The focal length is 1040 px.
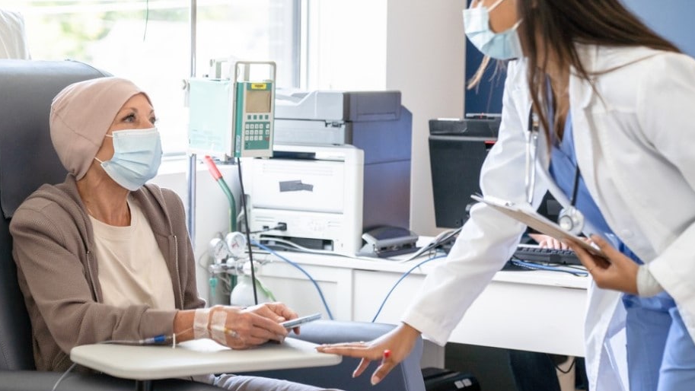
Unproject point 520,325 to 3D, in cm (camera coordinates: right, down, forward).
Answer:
(44, 33, 265)

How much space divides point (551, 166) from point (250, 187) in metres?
1.49

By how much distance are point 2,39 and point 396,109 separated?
125cm

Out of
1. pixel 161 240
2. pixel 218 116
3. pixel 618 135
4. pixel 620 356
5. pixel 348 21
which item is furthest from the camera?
pixel 348 21

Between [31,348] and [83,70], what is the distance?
0.62 m

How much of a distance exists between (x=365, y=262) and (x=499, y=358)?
818 mm

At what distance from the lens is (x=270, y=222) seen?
3014 mm

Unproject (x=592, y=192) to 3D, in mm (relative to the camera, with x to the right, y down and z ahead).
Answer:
(364, -5, 1558)

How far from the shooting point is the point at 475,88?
4481mm

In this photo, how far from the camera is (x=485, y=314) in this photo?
2.69m

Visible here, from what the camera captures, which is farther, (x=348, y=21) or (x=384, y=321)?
(x=348, y=21)

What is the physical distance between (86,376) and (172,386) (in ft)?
0.55

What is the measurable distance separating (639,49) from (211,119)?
127 centimetres

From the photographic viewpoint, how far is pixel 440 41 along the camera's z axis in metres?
4.28

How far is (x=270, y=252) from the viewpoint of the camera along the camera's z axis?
296 cm

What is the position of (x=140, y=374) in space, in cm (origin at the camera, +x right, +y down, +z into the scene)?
(-30, 26, 151)

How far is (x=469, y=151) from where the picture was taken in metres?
2.88

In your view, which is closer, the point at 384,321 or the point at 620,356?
the point at 620,356

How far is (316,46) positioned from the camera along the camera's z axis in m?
3.96

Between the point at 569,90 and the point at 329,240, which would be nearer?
the point at 569,90

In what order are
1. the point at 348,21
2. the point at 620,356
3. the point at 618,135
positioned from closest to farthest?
the point at 618,135
the point at 620,356
the point at 348,21

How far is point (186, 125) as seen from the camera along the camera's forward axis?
2.94 meters

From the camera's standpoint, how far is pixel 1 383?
1749mm
